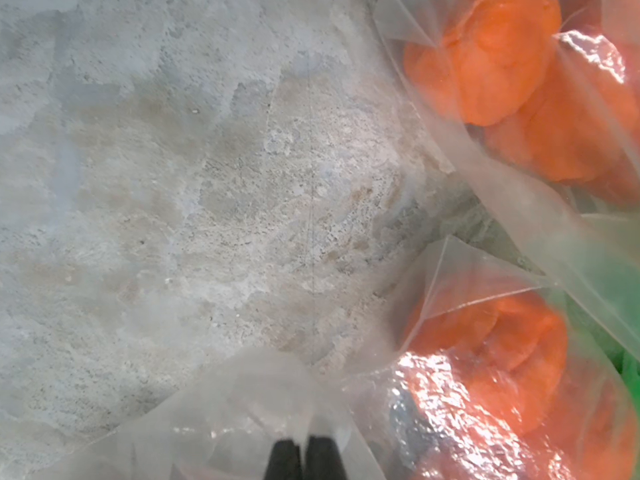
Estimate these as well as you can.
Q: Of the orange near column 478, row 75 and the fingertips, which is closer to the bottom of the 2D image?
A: The fingertips
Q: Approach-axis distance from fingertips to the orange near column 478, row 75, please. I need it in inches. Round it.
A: Around 5 inches
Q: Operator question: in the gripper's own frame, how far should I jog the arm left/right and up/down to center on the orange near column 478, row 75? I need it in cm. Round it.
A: Right by 7 centimetres / up by 5 centimetres
